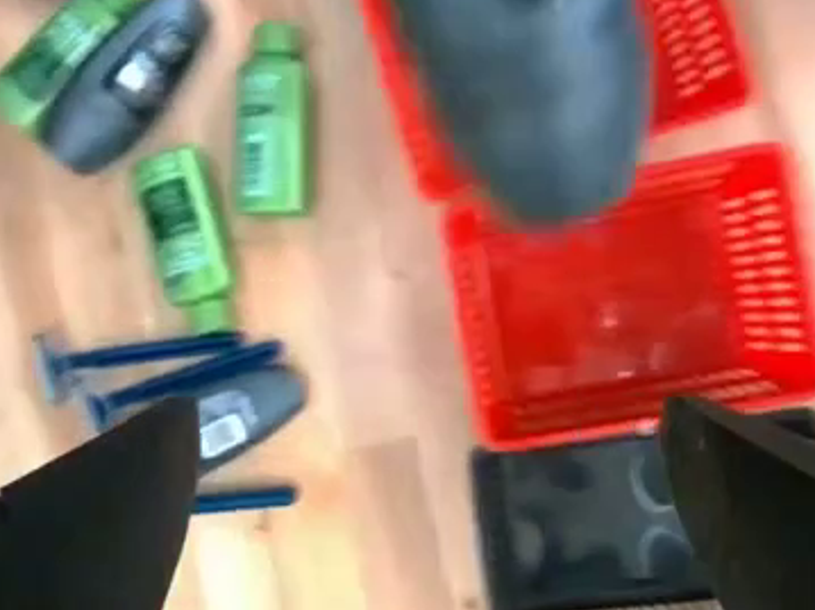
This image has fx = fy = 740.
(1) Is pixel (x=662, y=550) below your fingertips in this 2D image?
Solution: Yes.
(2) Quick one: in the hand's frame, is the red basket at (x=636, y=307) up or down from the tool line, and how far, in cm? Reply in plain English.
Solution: It's 7.4 centimetres down.
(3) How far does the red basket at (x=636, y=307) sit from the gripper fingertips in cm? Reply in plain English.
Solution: 29.4 centimetres.
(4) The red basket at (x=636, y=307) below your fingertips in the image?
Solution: No.
